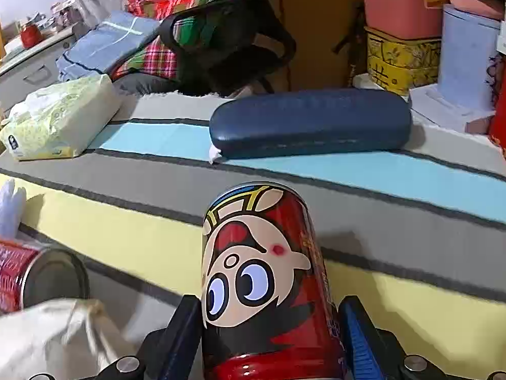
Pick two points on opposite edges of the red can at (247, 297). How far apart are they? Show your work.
Physical size ~ 4.5 cm
Endpoints: (202, 303), (328, 289)
Size in pixels = sqrt((328 - 202)**2 + (303 - 289)**2) = 127 px
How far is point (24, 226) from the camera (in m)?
0.21
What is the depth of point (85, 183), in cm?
23.3
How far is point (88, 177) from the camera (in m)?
0.24
